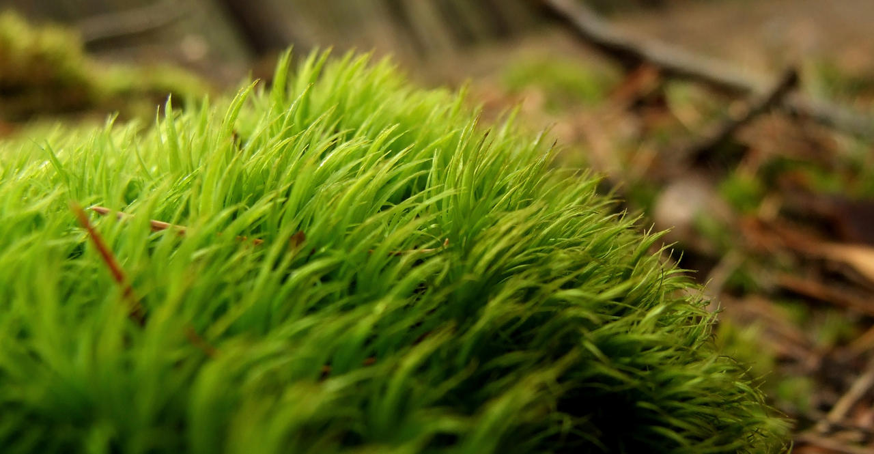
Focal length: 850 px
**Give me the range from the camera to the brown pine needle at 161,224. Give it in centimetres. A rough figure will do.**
9 cm

